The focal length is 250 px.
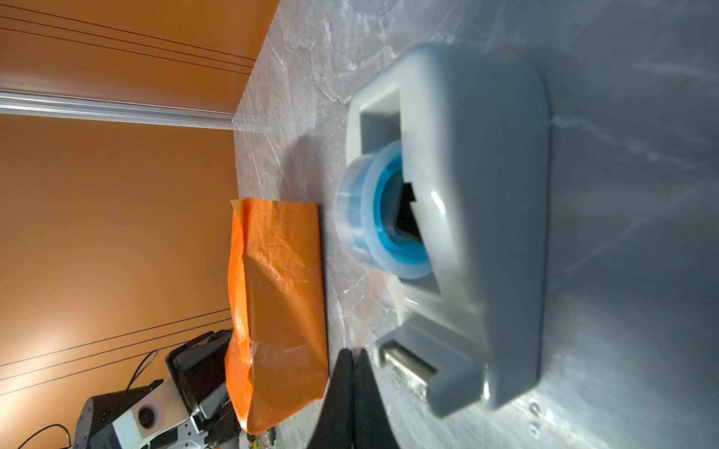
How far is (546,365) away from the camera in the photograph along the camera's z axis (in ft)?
0.300

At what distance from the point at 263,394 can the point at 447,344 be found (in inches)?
8.17

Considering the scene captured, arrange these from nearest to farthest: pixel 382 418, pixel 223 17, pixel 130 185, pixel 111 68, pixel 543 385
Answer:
pixel 382 418 → pixel 543 385 → pixel 223 17 → pixel 111 68 → pixel 130 185

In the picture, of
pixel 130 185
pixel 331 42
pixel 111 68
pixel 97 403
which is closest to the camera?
pixel 331 42

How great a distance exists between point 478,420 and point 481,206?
10.6 cm

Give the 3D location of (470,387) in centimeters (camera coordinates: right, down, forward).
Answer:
(4.0, 5.4, 8.4)

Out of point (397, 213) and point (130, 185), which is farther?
point (130, 185)

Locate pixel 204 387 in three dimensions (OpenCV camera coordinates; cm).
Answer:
(-17.8, 19.3, 30.4)

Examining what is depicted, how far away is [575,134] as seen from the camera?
80mm

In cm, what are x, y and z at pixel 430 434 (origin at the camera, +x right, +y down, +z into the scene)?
(4.6, 11.9, 14.7)

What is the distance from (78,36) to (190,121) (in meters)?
0.389

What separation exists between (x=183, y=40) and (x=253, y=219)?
424 mm

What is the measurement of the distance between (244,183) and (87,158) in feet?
1.447

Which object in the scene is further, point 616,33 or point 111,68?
point 111,68

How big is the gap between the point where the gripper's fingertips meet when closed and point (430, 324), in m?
0.035

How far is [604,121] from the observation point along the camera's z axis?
0.074 meters

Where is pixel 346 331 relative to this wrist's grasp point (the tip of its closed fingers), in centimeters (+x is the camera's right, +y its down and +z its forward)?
(-0.4, 4.8, 13.6)

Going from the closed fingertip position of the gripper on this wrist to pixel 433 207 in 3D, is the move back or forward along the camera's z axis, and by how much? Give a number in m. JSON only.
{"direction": "back", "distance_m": 0.022}

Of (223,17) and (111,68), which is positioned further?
(111,68)

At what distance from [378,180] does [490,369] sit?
7.0 cm

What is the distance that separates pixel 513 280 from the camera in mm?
82

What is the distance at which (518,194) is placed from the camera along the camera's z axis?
0.079 meters

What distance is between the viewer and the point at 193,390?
0.975 feet

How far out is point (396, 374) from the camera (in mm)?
100

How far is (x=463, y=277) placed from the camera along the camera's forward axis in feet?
0.251

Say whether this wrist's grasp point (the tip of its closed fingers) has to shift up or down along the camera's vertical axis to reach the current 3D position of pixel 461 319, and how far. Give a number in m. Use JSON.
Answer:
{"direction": "up", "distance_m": 0.018}

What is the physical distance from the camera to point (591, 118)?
7.6cm
